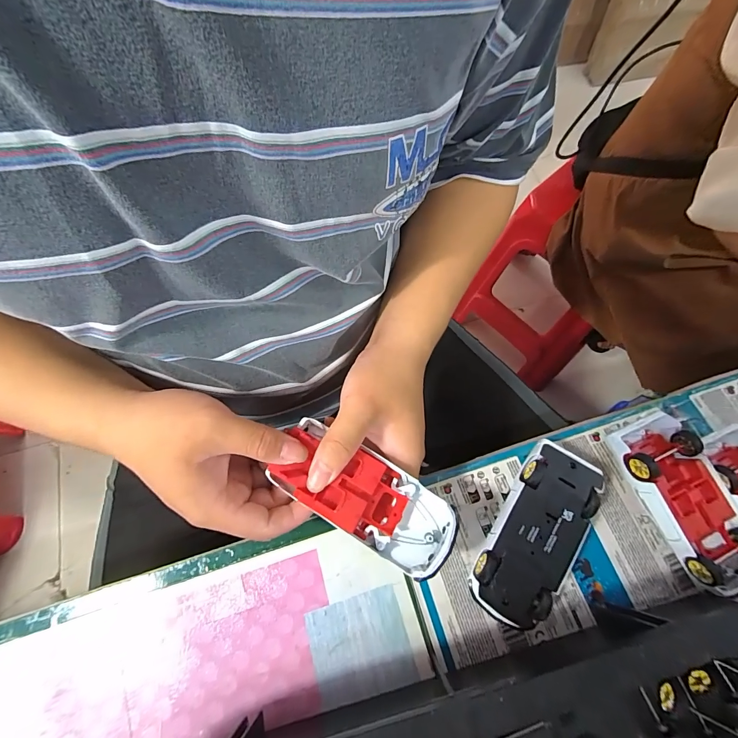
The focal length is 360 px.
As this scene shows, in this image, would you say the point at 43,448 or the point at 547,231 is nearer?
the point at 547,231

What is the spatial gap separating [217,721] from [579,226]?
2.747 feet

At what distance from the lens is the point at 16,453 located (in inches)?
39.47

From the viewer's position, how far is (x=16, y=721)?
0.787 feet

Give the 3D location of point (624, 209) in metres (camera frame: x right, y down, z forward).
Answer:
(0.401, -0.250, 0.558)

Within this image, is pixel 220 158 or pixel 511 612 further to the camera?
pixel 511 612

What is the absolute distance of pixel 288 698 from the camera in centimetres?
24.4

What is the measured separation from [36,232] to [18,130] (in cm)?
4.2

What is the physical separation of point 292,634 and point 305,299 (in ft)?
0.812

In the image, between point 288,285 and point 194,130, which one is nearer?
point 194,130

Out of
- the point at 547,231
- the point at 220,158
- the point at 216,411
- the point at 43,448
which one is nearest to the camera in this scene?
the point at 220,158

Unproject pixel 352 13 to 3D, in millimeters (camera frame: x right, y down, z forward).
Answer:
(-7, -145, 145)

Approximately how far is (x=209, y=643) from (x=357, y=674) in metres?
0.110

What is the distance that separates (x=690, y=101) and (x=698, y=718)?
66.2 cm

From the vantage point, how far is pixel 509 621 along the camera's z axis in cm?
24.6

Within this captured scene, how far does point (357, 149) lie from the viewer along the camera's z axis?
18.4 centimetres

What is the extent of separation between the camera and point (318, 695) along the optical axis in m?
0.245

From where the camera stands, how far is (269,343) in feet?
0.888

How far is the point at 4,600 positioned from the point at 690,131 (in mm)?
1621

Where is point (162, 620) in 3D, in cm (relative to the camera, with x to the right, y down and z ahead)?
(-15.3, 18.7, 26.4)

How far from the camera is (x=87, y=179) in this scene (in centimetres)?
15.0

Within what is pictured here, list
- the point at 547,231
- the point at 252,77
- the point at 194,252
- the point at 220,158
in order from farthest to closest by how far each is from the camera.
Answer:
the point at 547,231
the point at 194,252
the point at 220,158
the point at 252,77

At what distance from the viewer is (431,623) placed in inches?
10.39
